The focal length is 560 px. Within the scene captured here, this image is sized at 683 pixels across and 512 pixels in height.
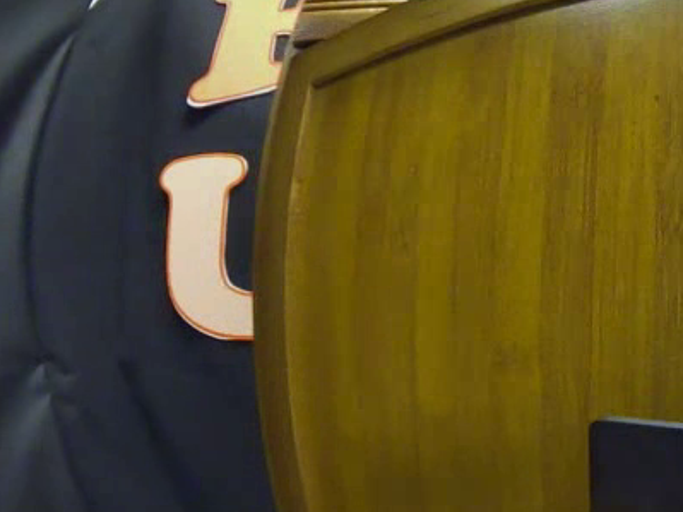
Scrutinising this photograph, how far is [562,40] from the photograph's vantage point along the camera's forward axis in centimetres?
17.1

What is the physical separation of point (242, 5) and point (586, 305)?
3.254 feet

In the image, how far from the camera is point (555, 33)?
17.4 cm

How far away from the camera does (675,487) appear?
0.281ft

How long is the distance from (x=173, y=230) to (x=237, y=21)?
1.364 ft

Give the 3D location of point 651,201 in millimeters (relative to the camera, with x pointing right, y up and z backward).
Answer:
(88, 21, -141)

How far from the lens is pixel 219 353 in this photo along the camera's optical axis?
89.6 cm

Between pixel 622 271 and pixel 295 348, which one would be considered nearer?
pixel 622 271

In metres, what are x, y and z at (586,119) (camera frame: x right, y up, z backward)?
(0.074, 0.052, -0.160)

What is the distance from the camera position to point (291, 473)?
306mm

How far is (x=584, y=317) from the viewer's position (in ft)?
0.500

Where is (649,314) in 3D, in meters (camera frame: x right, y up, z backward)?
(0.088, -0.018, -0.138)

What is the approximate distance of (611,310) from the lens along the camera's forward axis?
0.480ft

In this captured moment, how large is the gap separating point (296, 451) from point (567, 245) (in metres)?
0.215

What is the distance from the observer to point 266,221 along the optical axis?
1.072 ft

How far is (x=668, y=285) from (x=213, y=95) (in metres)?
0.893

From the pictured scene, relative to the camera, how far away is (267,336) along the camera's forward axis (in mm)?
319

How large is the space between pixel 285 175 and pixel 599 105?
0.641 feet

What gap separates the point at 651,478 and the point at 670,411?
0.159 ft
